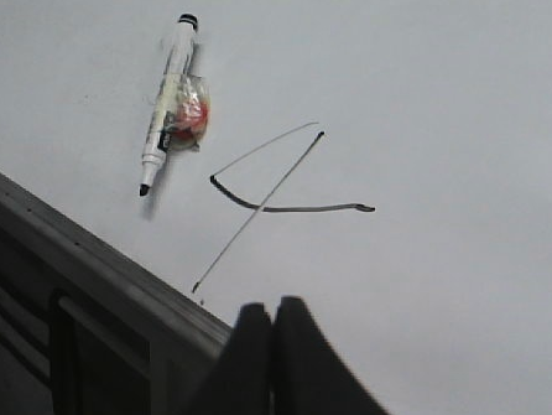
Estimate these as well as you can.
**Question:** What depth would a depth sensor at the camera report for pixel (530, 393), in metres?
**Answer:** ~0.255 meters

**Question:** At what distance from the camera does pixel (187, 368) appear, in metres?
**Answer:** ~0.345 meters

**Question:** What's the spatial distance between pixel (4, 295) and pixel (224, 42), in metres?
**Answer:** ~0.326 meters

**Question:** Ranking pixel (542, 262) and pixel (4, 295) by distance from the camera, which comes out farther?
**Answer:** Pixel (4, 295)

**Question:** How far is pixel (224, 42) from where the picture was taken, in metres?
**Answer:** ~0.436 meters

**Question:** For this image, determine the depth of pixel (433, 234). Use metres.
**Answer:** ~0.302 meters

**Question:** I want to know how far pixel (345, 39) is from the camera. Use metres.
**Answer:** ~0.385 meters

